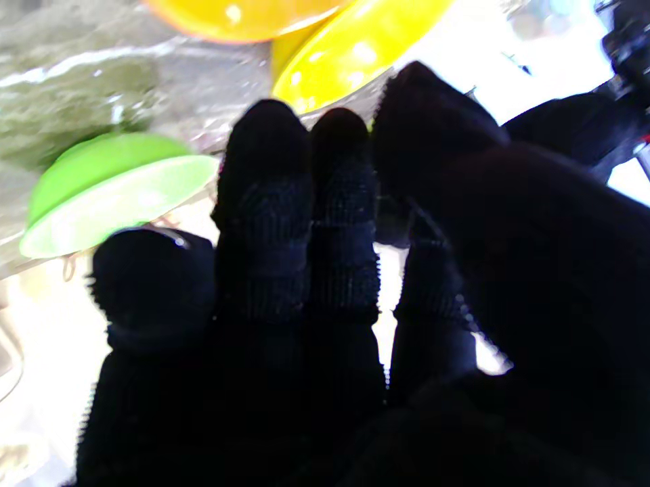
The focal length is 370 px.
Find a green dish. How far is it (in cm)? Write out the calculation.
Pixel: (123, 176)
Edge pixels: (27, 221), (188, 149)
Apparent span = sqrt((188 - 27)**2 + (221 - 149)**2) = 176 px
True span ~ 11.0 cm
Depth = focal length * true span / apparent span = 370 * 11.0 / 176 = 23.1 cm
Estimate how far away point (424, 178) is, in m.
0.08
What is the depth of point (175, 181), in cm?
31.3
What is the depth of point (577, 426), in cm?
5.0
